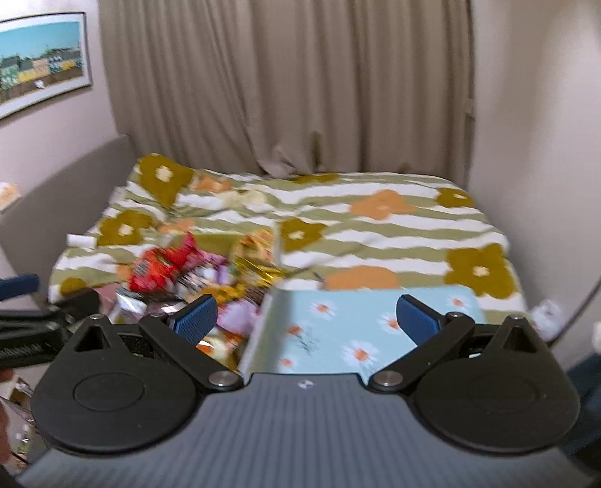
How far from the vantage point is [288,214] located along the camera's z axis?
1.24 metres

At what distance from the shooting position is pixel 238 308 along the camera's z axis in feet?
1.28

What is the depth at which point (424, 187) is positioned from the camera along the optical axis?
51.24 inches

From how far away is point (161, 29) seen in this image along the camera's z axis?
114.8 cm

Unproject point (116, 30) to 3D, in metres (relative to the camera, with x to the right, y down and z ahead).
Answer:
(-1.177, -1.272, 1.104)

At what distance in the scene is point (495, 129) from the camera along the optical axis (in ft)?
3.55

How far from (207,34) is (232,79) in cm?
32.7

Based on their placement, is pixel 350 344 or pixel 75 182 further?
pixel 75 182

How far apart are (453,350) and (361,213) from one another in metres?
1.13

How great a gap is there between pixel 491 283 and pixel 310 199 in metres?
0.87

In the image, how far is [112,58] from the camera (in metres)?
1.21

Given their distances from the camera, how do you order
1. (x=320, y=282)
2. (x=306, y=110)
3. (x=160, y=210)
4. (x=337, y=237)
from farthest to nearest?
(x=306, y=110), (x=160, y=210), (x=337, y=237), (x=320, y=282)

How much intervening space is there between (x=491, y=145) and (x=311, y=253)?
1084mm

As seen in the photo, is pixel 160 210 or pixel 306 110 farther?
pixel 306 110

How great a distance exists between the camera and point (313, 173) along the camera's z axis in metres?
1.60

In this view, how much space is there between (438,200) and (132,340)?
1342 mm

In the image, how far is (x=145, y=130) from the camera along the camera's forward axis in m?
1.52

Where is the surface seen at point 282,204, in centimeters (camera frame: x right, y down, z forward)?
(-9.6, -13.3, 130.9)

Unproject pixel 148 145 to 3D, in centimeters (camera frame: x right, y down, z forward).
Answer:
(-101.4, -57.2, 157.8)

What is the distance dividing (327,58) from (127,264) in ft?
4.39

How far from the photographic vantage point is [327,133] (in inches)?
56.84

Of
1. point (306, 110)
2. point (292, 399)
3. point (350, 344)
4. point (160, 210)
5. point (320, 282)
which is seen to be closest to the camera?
point (292, 399)

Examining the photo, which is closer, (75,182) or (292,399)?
(292,399)
